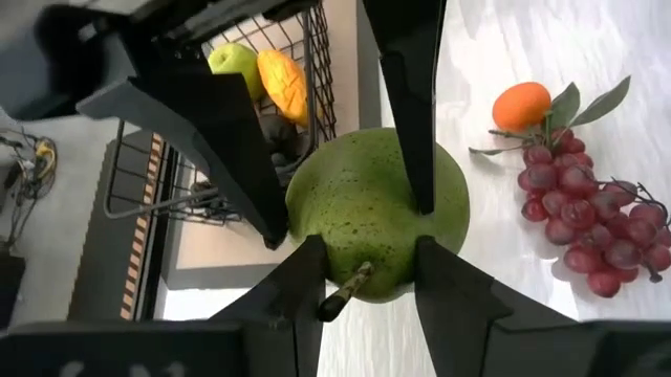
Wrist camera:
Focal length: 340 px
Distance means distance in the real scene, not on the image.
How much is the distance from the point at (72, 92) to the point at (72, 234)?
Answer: 231.1cm.
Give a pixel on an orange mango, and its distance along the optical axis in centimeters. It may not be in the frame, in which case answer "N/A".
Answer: (283, 84), 36.3cm
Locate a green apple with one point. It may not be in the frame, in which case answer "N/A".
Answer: (236, 64)
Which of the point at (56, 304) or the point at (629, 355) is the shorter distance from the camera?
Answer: The point at (629, 355).
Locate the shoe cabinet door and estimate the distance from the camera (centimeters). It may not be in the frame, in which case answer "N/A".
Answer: N/A
